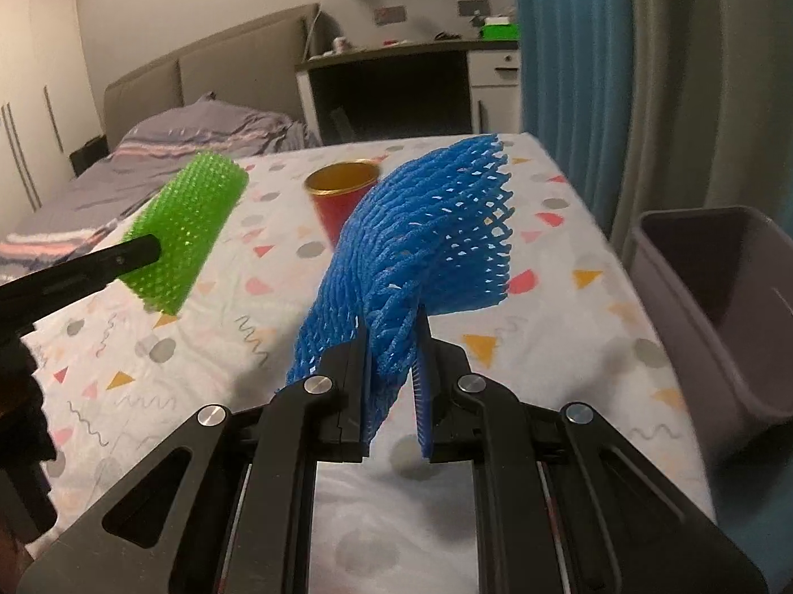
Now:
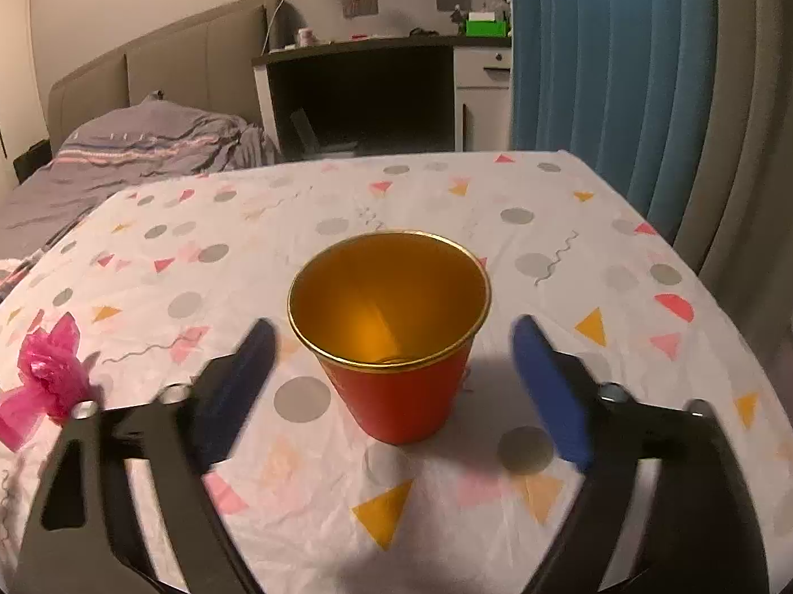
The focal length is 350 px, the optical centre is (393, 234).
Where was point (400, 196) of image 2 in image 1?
[391, 163]
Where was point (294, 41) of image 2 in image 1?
[331, 48]
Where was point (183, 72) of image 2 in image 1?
[233, 76]
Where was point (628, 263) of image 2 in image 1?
[527, 196]
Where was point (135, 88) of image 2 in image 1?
[188, 90]
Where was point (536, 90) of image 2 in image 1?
[537, 86]
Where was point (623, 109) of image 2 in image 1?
[585, 98]
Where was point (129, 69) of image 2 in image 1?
[181, 72]
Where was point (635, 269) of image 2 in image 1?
[531, 199]
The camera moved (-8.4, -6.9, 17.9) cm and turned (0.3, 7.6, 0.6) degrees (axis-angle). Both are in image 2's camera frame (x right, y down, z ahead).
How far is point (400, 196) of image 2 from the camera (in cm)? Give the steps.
In image 1: (391, 163)
Lens distortion: small
Without the rotation = (391, 163) rotated by (-0.3, -7.6, -0.6) degrees = (344, 164)
Shift in x = 344 - 400 = -56 px
Pixels from centre = 344 - 393 = -49 px
Depth = (focal length * move right - pixels from centre * move ahead) / shift = (350 * (-8.4) - (-49) * 17.9) / (-56) = (-2940 - (-877.1)) / (-56) = -2062.9 / (-56) = 36.8 cm
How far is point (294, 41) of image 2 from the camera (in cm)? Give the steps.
In image 1: (331, 48)
Lens distortion: too large to triangulate
Estimated depth ~ 148.5 cm
